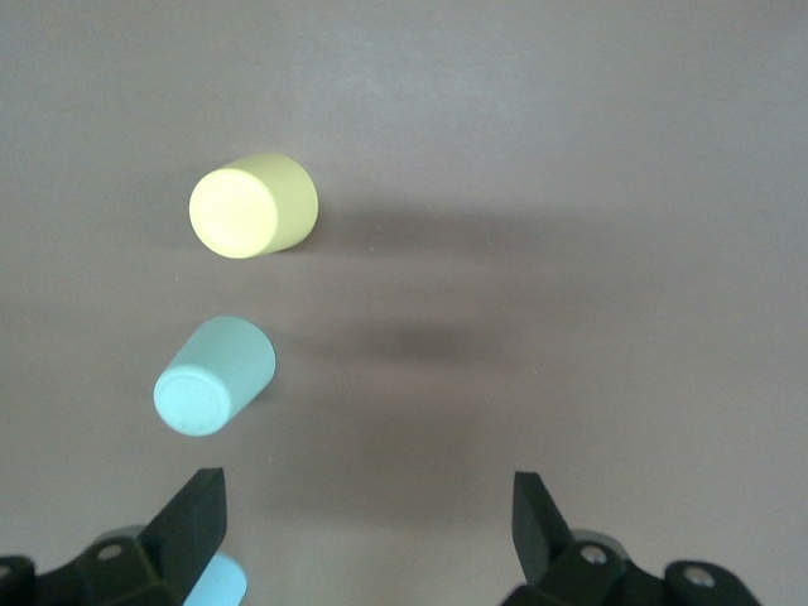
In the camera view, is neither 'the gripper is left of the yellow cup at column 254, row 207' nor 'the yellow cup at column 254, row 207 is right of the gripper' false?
No
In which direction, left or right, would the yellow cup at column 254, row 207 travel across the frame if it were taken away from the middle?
Left
